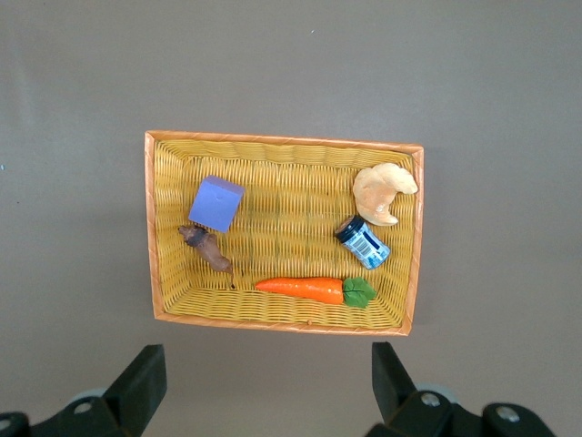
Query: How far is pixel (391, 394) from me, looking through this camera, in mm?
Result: 119 mm
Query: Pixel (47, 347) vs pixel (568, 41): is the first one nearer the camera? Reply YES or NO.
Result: NO
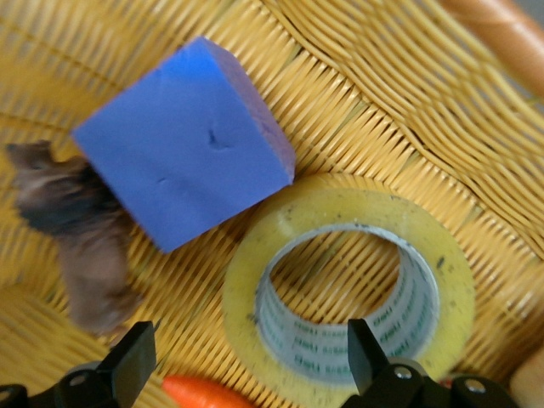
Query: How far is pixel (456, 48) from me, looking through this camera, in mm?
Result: 114 mm
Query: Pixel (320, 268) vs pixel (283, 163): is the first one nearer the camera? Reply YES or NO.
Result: NO
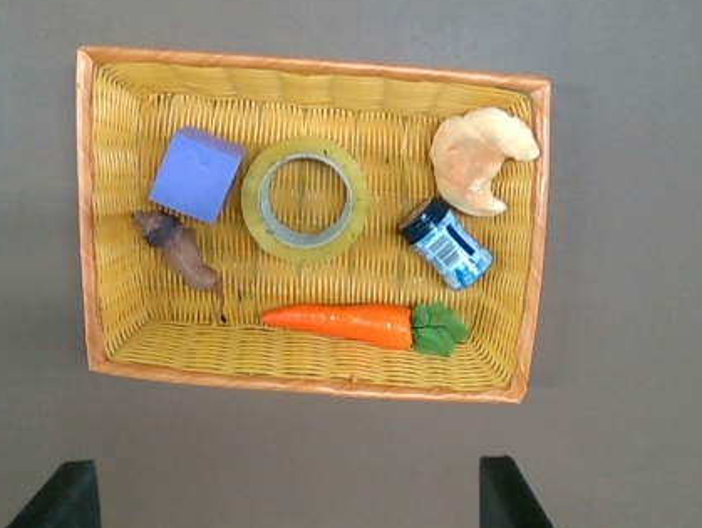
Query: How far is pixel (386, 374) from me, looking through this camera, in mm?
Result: 597 mm
